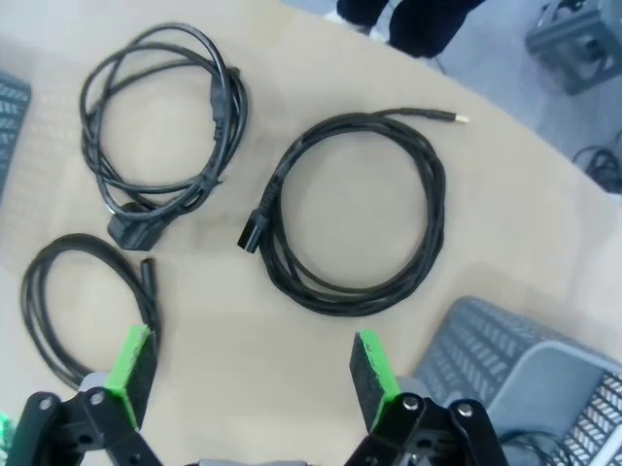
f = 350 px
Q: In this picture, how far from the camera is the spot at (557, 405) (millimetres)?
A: 331 mm
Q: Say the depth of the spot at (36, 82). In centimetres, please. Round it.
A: 26 cm
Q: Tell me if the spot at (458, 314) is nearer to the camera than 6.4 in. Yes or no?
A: no
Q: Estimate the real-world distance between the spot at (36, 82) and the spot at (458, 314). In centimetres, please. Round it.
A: 47 cm
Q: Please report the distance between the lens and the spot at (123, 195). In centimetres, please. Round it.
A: 28 cm
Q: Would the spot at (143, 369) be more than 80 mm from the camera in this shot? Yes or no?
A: yes
